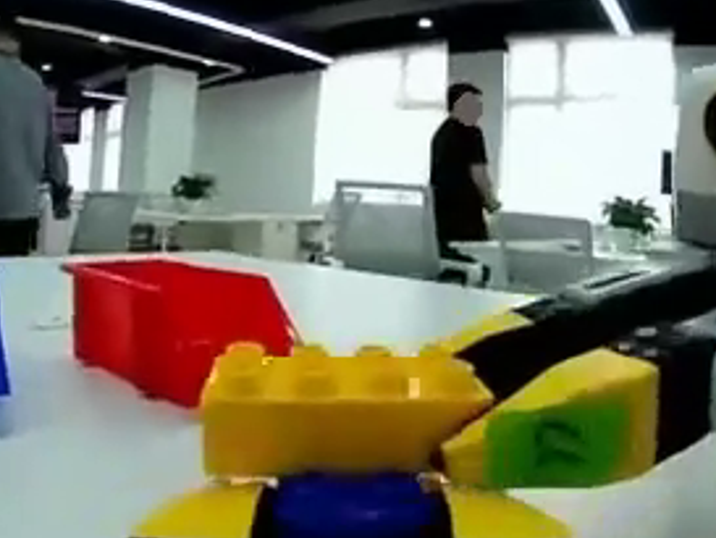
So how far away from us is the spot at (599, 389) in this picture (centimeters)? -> Depth: 10.5 cm.
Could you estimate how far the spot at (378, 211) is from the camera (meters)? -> 2.395 m.
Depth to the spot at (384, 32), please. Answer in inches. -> Depth: 202.8 in.
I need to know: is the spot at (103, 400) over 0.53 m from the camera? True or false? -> False
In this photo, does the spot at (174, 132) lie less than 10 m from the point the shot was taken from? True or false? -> True
